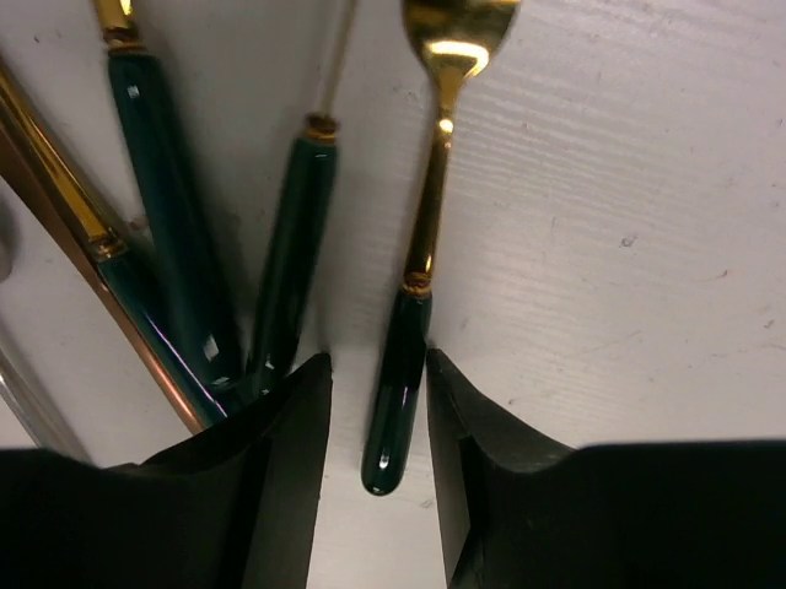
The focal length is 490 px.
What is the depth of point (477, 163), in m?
0.120
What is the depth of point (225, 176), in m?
0.120
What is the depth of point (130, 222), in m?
0.124
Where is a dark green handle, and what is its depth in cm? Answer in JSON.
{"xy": [386, 453], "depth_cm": 15.9}
